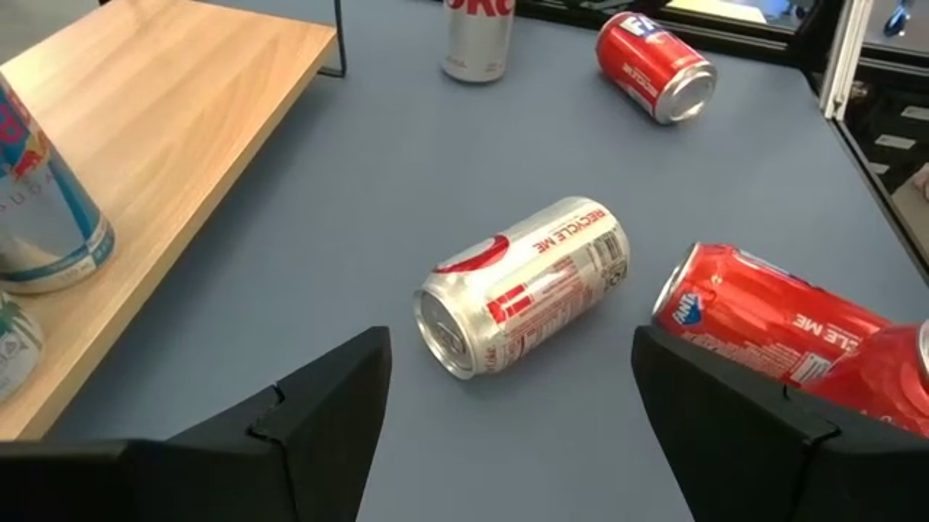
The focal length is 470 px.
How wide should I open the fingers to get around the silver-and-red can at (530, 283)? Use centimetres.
6.0
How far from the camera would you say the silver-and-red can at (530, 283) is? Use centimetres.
23.6
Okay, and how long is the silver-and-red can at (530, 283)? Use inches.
5.0
